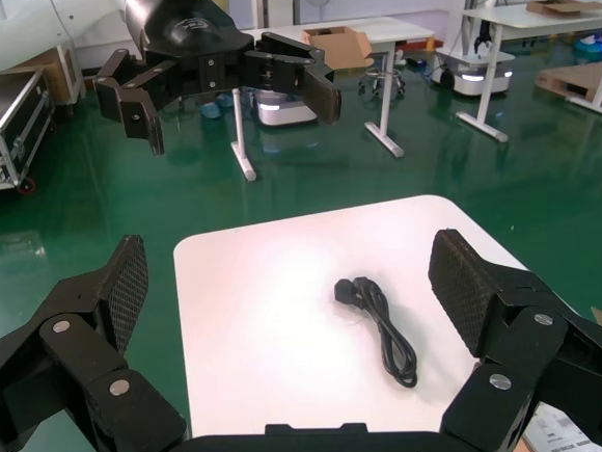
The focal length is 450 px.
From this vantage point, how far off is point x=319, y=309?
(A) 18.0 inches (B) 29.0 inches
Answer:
(B) 29.0 inches
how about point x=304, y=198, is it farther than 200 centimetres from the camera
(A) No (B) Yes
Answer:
(B) Yes
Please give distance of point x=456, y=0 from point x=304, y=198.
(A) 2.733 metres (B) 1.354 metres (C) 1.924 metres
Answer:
(A) 2.733 metres
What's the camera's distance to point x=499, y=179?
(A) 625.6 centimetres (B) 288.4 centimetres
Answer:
(B) 288.4 centimetres
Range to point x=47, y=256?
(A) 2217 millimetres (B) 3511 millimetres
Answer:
(A) 2217 millimetres
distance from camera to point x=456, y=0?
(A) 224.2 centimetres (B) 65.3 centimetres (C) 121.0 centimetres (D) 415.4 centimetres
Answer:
(D) 415.4 centimetres
